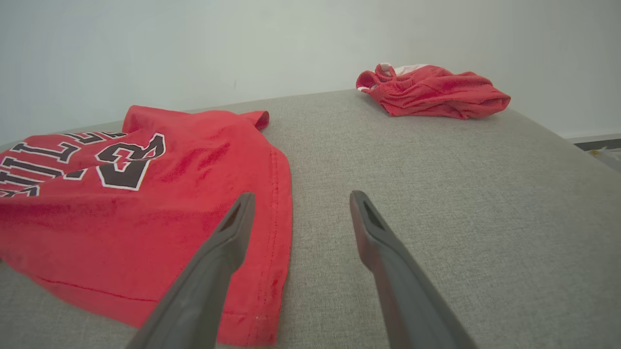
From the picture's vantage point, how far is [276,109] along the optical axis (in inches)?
15.17

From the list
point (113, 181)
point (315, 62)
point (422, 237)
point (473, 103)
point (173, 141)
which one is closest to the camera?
point (422, 237)

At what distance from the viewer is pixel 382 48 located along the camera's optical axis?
1.881 feet

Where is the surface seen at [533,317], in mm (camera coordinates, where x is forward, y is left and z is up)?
(131, -129, -72)

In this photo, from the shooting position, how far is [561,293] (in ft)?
0.452

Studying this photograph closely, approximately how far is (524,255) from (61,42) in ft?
2.982

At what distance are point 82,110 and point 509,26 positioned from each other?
111.9cm

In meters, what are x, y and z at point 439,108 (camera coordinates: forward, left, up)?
(0.308, -0.167, 0.111)

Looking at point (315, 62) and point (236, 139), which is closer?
point (236, 139)

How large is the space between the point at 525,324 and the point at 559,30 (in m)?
0.826

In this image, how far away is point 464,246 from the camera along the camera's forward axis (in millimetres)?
167

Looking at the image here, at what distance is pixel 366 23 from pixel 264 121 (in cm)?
42.0

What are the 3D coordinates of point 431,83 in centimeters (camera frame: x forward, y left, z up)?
(29.5, -15.0, 13.8)

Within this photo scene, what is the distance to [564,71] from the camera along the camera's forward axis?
24.37 inches

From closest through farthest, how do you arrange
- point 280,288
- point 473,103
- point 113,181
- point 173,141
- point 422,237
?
1. point 280,288
2. point 422,237
3. point 113,181
4. point 173,141
5. point 473,103

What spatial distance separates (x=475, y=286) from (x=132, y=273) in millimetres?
226

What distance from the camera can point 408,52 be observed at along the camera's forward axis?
0.580 m

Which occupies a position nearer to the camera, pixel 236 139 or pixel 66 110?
pixel 236 139

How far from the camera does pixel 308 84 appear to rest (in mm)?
612

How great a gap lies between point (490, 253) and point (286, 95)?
584 millimetres

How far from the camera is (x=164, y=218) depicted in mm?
182

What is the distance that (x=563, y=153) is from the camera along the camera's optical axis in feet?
0.795

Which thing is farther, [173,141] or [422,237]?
[173,141]
